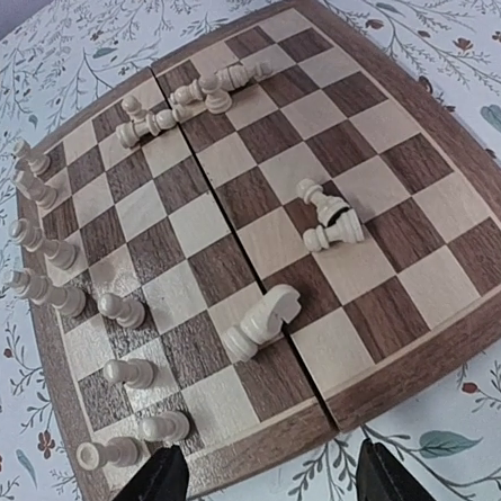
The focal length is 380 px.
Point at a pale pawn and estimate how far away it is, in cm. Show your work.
Pixel: (346, 231)
Edge pixels: (305, 244), (359, 224)
Size in the image = √((359 − 305)² + (244 − 224)²) = 58 px
Actual size ≈ 2.7 cm
Depth = focal length × actual size ÷ size in the image = 380 × 2.7 ÷ 58 = 17.7 cm
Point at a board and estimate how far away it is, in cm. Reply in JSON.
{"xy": [188, 222], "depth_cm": 20.7}
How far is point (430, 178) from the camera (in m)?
0.183
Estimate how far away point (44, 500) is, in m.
0.199
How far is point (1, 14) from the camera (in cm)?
46.6
